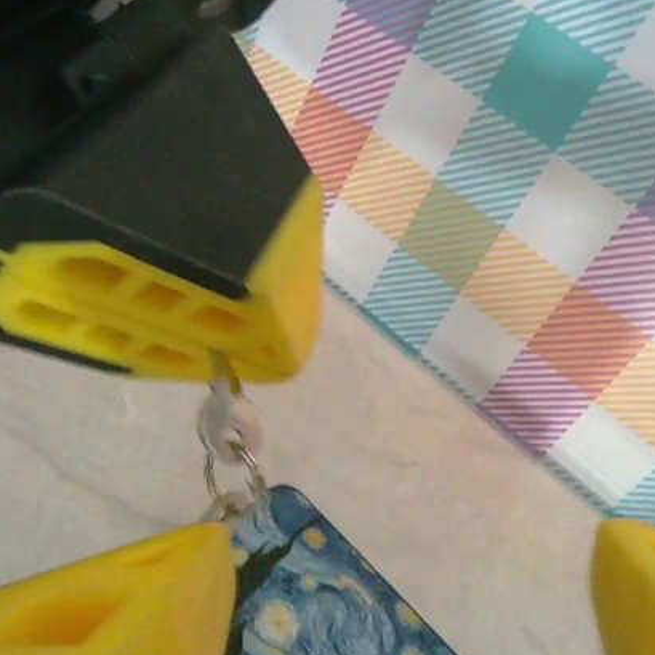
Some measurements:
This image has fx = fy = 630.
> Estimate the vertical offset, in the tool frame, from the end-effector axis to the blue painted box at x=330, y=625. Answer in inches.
8.6 in down.
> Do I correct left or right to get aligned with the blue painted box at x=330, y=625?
Left.
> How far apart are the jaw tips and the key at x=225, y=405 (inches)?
Approximately 1.9 in.
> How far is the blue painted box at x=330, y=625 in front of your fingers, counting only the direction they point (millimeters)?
Approximately 156 mm.
